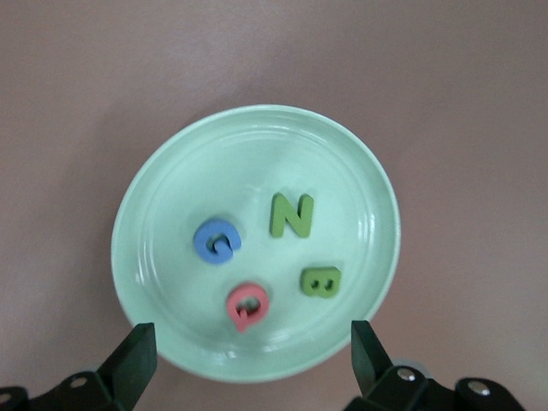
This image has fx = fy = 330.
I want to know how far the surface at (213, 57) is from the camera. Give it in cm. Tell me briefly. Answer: Roughly 21.1 centimetres.
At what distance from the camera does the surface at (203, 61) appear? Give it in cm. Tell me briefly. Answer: 21.0 centimetres.
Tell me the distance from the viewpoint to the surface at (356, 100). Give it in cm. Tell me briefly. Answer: 23.9 centimetres, roughly.
